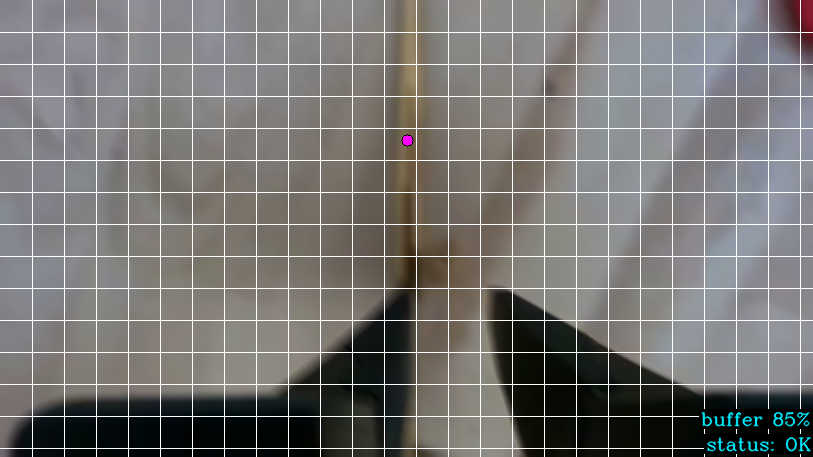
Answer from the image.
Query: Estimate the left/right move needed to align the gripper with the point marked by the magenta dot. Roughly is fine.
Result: left: 11 mm
